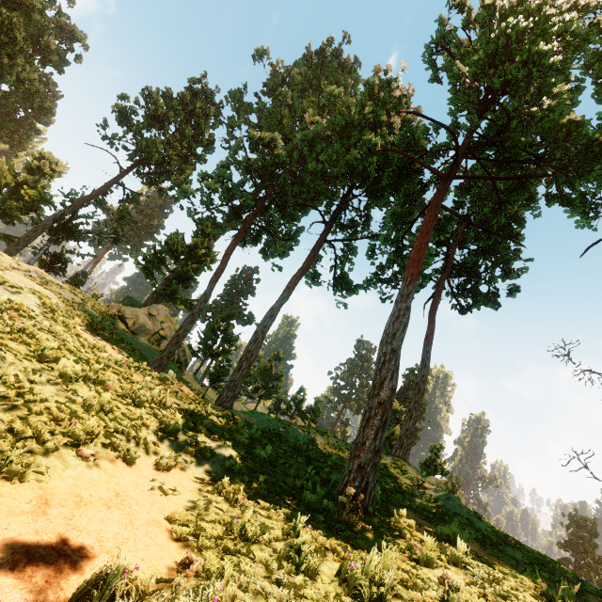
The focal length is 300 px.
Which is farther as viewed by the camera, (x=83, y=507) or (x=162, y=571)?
(x=83, y=507)

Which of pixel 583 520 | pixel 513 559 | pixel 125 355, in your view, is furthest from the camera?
pixel 583 520

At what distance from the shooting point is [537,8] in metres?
13.4

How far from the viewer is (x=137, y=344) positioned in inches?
837

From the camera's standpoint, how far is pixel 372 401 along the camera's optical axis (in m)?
8.98

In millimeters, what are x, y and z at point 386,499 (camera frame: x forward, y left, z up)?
(10109, -2859, -6650)

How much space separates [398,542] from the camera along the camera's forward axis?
6.46 m

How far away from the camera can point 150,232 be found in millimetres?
65688

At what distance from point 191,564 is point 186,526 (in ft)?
4.14

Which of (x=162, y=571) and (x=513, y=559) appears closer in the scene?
(x=162, y=571)

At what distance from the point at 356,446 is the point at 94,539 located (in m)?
6.39

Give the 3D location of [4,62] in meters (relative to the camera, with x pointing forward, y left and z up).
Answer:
(34.00, 33.52, 26.93)

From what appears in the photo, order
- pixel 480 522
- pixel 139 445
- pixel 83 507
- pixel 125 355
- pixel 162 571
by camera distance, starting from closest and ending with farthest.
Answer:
pixel 162 571, pixel 83 507, pixel 139 445, pixel 480 522, pixel 125 355

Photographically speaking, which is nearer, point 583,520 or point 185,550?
point 185,550

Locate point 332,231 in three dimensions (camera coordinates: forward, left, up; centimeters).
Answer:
(2781, -291, 639)

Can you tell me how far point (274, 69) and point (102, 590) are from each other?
181 ft

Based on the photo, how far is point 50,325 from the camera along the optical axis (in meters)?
9.77

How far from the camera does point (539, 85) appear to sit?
1223 centimetres

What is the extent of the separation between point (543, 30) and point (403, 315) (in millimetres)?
11816

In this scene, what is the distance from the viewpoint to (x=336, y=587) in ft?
14.1

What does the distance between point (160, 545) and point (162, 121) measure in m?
37.4

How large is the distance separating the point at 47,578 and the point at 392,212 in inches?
610

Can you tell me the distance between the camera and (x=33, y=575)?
292 cm
